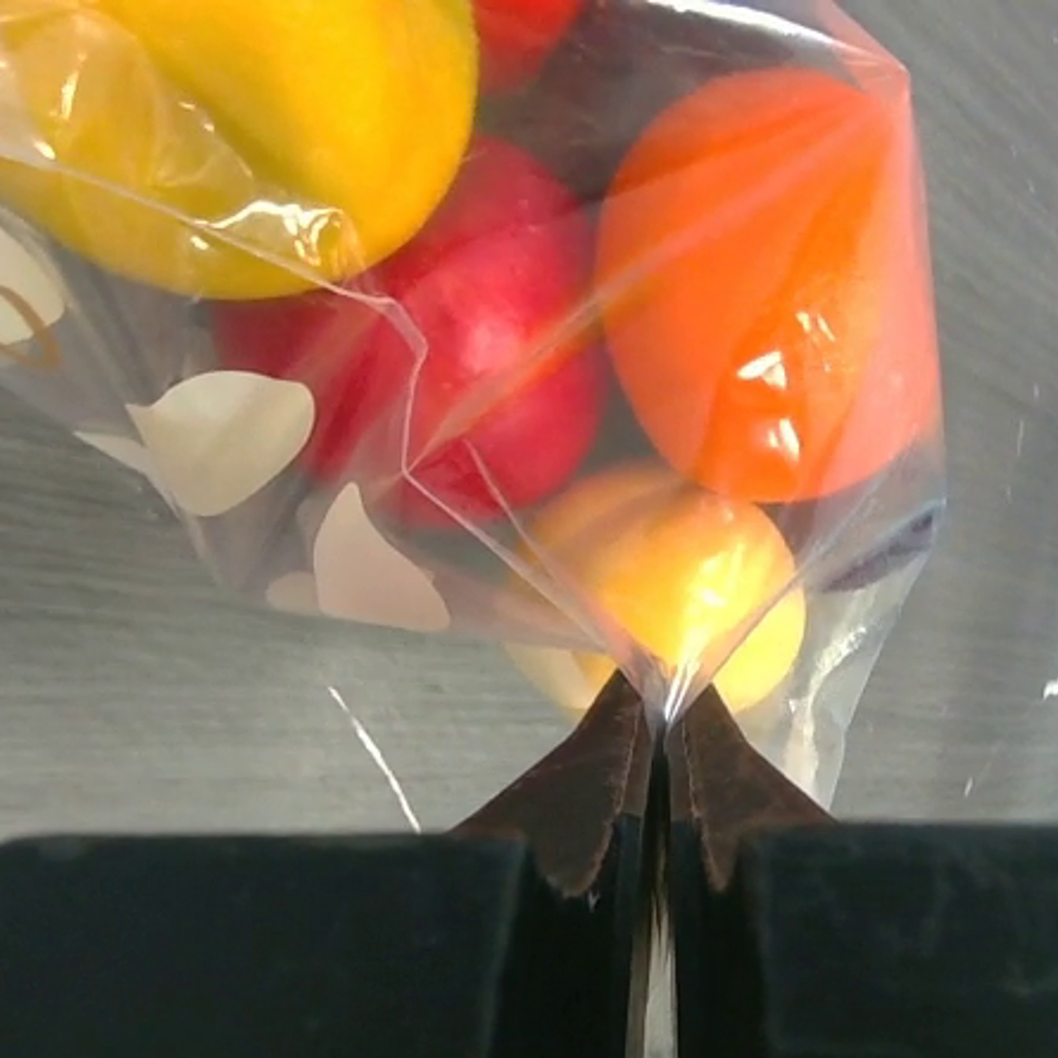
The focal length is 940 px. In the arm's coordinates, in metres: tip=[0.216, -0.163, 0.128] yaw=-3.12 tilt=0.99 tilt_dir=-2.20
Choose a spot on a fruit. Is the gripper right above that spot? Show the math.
Fruit: pixel (493, 379)
Where the gripper would land: (368, 593)
Gap right in the picture ≈ 0.011 m
Gap up in the picture ≈ 0.050 m
Picture right, in the arm's axes = (cos(yaw), sin(yaw)) = (cos(-3.12), sin(-3.12)) = (-1.000, -0.022)
Picture up, in the arm's axes = (-sin(yaw), cos(yaw)) = (0.022, -1.000)
Move = gap right × picture right + gap up × picture up = 0.011 × (-1.000, -0.022) + 0.050 × (0.022, -1.000) = (-0.010, -0.050) m
New position = tip + move = (0.216, -0.163) + (-0.010, -0.050) = (0.206, -0.213) m
Length of the move = √((-0.010)² + (-0.050)²) = 0.051 m
Lined up (within 0.02 m)? 0.051 ≥ 0.02, so no
